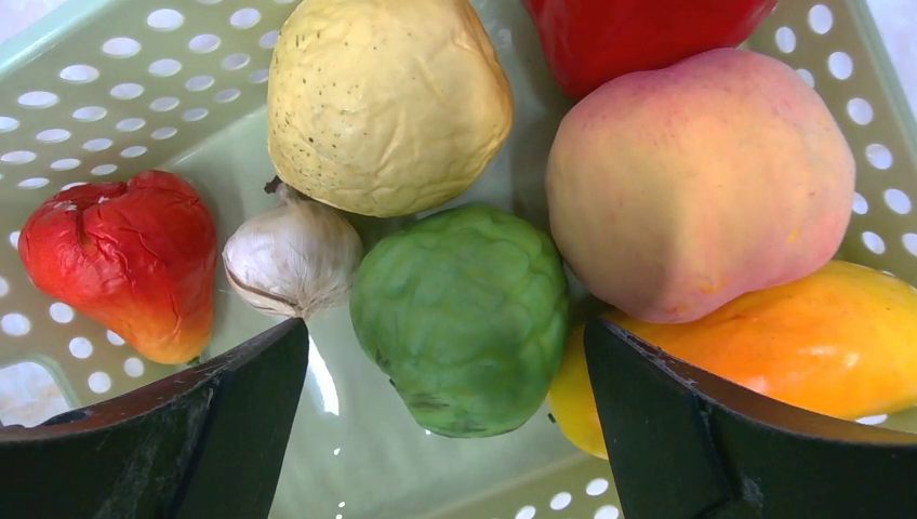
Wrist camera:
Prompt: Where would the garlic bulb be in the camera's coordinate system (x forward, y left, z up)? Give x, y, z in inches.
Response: 6.1, 2.1, 0.2

